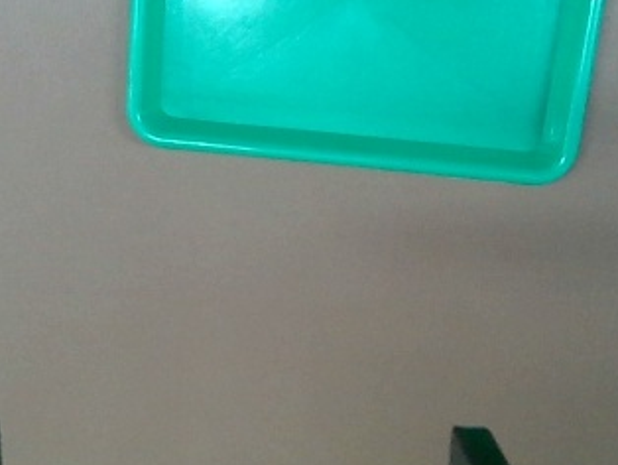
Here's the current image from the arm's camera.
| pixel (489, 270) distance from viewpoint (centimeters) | 61.7 |
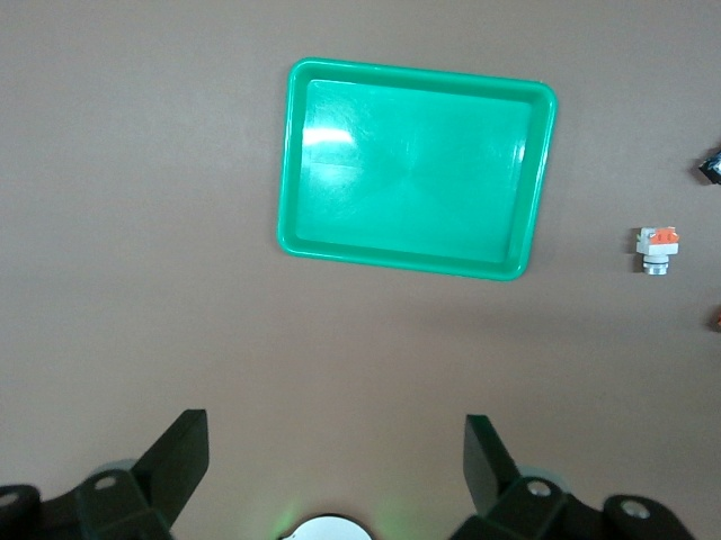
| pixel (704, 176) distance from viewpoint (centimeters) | 56.8 |
